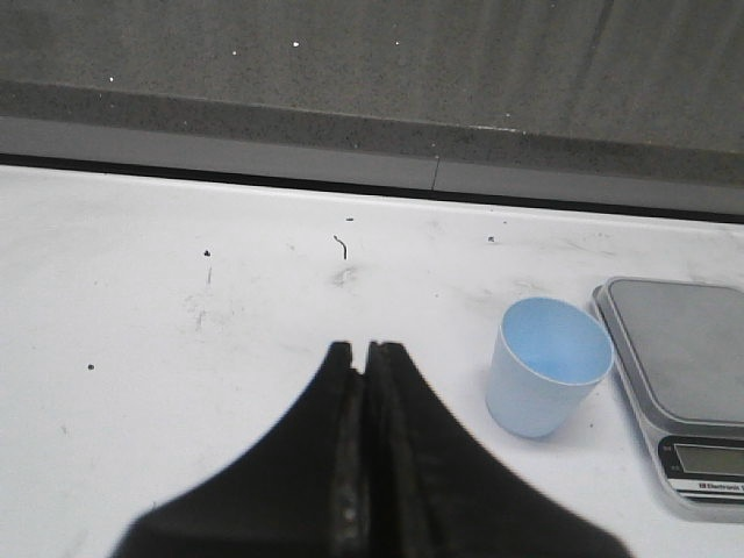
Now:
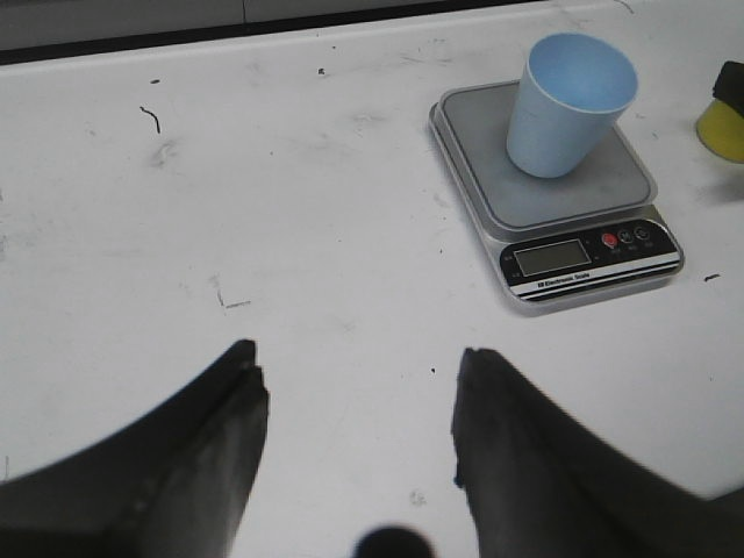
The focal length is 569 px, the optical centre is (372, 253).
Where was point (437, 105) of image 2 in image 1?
[602, 286]
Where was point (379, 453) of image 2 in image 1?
out of view
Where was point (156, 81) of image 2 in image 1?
[350, 219]
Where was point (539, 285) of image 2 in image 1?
[701, 486]
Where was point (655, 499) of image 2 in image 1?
on the gripper
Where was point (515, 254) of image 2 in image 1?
[675, 446]
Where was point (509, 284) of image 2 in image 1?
[668, 475]
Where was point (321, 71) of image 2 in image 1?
[491, 239]
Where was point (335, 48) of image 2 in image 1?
[506, 223]
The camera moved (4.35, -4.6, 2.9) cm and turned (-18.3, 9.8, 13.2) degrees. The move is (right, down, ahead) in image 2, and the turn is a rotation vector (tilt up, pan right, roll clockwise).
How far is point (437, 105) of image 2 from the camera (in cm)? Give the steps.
In image 1: (602, 286)
Lens distortion: small
Corrected for the turn = (602, 286) rotated by (18.3, -9.8, -13.2) degrees = (483, 62)
Disparity in x = 483 − 437 = 46 px
Pixels from centre = 483 − 372 = 111 px
Depth = (focal length × move right − pixels from centre × move ahead) ÷ disparity = (569 × 4.35 − 111 × 2.9) ÷ 46 = (2475.15 − 321.9) ÷ 46 = 2153.25 ÷ 46 = 46.8 cm
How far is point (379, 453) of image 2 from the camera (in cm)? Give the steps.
In image 1: out of view, so can't triangulate
Estimated depth ≈ 35.7 cm
